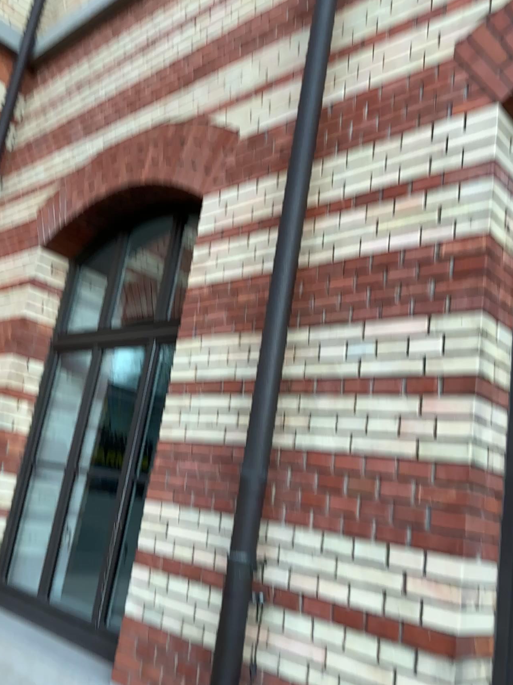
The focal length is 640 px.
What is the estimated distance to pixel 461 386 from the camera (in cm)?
213

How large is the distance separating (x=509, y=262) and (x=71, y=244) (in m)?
3.24

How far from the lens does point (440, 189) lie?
2.40 m

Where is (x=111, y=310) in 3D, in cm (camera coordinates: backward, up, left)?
(-429, 21, 98)

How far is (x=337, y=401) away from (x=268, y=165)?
4.36ft

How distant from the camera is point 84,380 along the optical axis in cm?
431

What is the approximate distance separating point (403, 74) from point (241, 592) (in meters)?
2.18

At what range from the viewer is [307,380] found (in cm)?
253

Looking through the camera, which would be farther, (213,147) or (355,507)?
(213,147)

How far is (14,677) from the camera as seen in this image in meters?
3.16

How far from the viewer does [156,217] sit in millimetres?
4063

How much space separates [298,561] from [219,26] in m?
3.17

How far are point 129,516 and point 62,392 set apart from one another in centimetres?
157

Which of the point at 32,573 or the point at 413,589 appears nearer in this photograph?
the point at 413,589

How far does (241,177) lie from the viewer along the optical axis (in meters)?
3.27

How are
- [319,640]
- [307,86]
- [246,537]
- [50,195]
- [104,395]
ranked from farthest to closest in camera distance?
[50,195] → [104,395] → [307,86] → [246,537] → [319,640]

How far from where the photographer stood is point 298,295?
268cm

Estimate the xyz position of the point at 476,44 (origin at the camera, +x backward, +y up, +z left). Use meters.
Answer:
(-2.47, 1.14, -0.84)

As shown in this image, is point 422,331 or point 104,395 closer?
point 422,331

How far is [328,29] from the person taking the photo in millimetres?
3094

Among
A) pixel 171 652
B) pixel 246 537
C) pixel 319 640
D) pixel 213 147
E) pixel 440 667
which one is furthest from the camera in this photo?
pixel 213 147

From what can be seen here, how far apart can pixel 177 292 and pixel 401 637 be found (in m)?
2.37

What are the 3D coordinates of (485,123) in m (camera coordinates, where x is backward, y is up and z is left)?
(-2.36, 0.80, -0.84)
